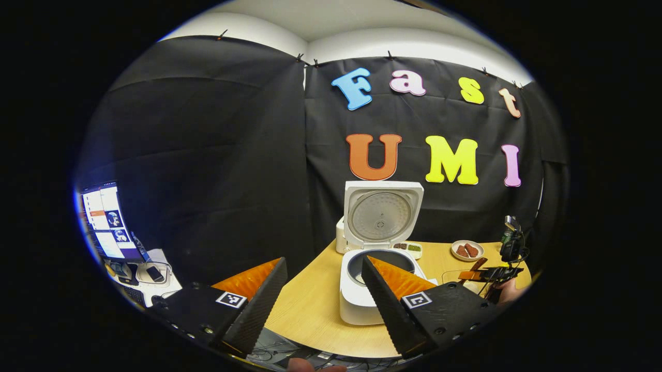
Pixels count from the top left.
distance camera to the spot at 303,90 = 85.7 centimeters
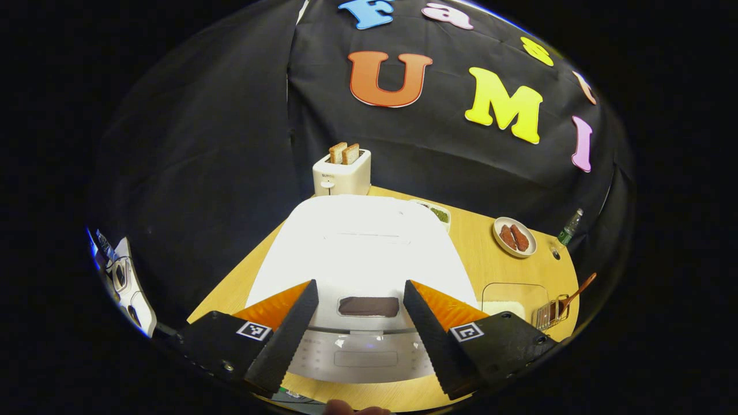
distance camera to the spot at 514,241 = 42.0 centimeters
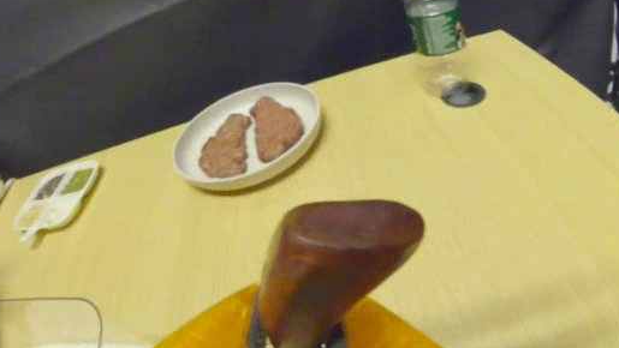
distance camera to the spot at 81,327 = 31.8 centimeters
